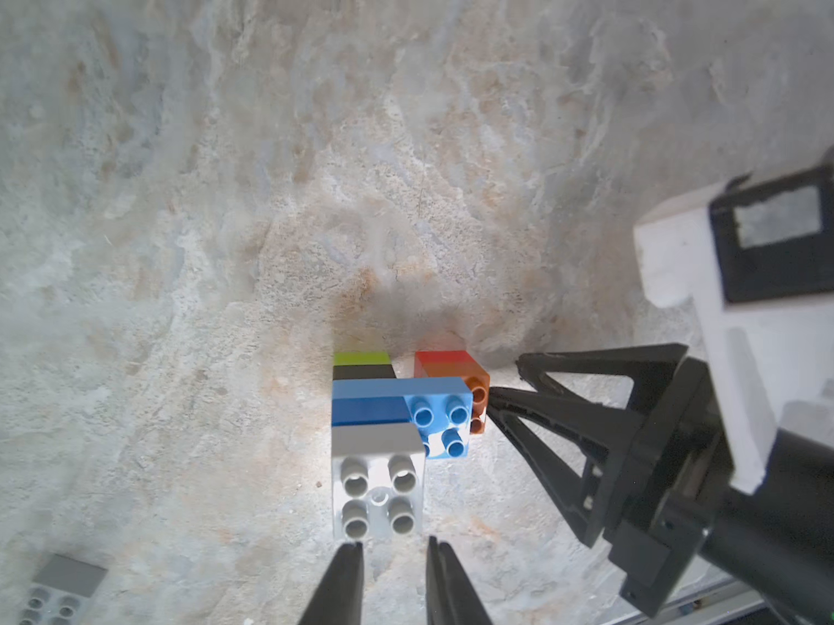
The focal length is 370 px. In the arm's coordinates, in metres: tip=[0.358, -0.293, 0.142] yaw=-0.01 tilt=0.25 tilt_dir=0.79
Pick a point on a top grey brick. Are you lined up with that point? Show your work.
Top grey brick: pixel (377, 491)
Spot straight below the gripper: (383, 493)
Offset right in the image: about -0.002 m
Offset up in the image: about 0.001 m
Image right, in the arm's axes = (cos(yaw), sin(yaw)) = (cos(-0.01), sin(-0.01)) = (1.000, -0.010)
Image up, in the arm's axes = (-sin(yaw), cos(yaw)) = (0.010, 1.000)
Move = offset right * image right + offset up * image up = -0.002 * (1.000, -0.010) + 0.001 * (0.010, 1.000) = (-0.002, 0.001) m
Target = tip + move = (0.358, -0.293) + (-0.002, 0.001) = (0.356, -0.292) m
Length of the move = sqrt((-0.002)^2 + 0.001^2) = 0.002 m
Lined up (within 0.02 m)? 0.002 < 0.02, so yes
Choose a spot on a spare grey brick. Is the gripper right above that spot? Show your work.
Spare grey brick: pixel (63, 588)
Spot straight below the gripper: (383, 493)
Offset right in the image: about -0.172 m
Offset up in the image: about -0.106 m
Image right, in the arm's axes = (cos(yaw), sin(yaw)) = (cos(-0.01), sin(-0.01)) = (1.000, -0.010)
Image up, in the arm's axes = (-sin(yaw), cos(yaw)) = (0.010, 1.000)
Move = offset right * image right + offset up * image up = -0.172 * (1.000, -0.010) + (-0.106) * (0.010, 1.000) = (-0.173, -0.104) m
Target = tip + move = (0.358, -0.293) + (-0.173, -0.104) = (0.185, -0.397) m
Length of the move = sqrt((-0.173)^2 + (-0.104)^2) = 0.202 m
Lined up (within 0.02 m)? 0.202 >= 0.02, so no
